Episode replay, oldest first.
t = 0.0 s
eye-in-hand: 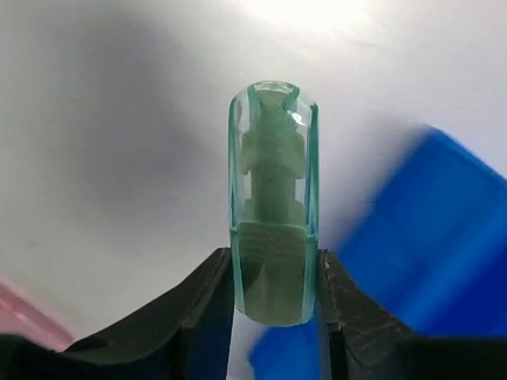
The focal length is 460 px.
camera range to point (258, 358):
291 mm.
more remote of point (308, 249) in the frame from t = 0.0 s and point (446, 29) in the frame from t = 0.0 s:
Point (446, 29) in the frame from t = 0.0 s.
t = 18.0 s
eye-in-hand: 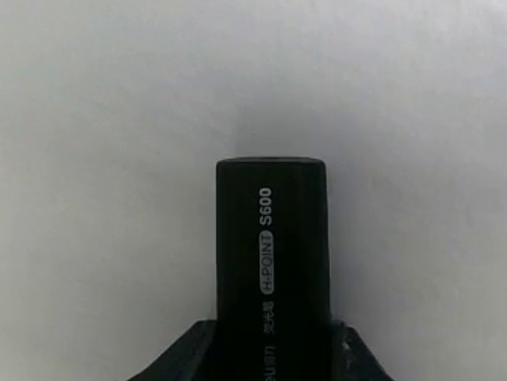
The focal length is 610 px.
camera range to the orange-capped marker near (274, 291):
131 mm.
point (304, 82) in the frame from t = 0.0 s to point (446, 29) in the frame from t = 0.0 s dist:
74 mm.
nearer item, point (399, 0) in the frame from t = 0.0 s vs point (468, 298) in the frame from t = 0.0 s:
Point (399, 0) in the frame from t = 0.0 s.
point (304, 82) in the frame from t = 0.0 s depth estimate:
221 mm.
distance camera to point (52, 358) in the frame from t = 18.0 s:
161 mm.
